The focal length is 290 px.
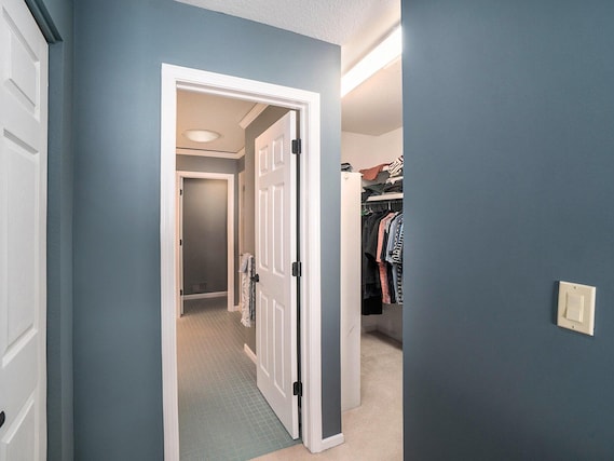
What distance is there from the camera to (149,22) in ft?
4.40

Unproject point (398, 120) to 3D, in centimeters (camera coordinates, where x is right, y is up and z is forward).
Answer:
(102, 124, 330)

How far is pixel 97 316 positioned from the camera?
1.25 meters

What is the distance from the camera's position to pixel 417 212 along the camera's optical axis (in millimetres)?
1149

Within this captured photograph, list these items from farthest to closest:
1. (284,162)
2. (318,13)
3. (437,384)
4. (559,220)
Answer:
(284,162)
(318,13)
(437,384)
(559,220)

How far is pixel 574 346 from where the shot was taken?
2.37 feet

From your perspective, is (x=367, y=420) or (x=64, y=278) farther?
(x=367, y=420)

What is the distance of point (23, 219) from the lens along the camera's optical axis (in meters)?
0.84

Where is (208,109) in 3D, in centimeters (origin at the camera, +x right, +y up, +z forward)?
(-99, 121, 284)

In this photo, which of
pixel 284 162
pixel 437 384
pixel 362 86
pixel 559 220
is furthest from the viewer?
pixel 362 86

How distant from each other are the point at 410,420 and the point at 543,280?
785mm

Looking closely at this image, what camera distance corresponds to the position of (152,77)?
1.34 meters

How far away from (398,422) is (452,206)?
1.78m

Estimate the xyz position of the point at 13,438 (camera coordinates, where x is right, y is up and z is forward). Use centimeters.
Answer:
(-84, -59, 78)

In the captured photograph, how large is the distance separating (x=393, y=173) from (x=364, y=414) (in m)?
2.21

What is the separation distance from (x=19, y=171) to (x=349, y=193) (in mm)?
1856

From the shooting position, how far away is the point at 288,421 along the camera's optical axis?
6.19 feet

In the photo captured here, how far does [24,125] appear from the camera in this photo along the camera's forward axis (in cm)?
83

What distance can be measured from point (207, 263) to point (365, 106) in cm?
403

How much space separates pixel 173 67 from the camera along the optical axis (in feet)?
4.51

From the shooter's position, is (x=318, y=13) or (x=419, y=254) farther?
(x=318, y=13)

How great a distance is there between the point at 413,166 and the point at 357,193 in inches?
45.6

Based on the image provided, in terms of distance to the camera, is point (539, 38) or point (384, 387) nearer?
point (539, 38)
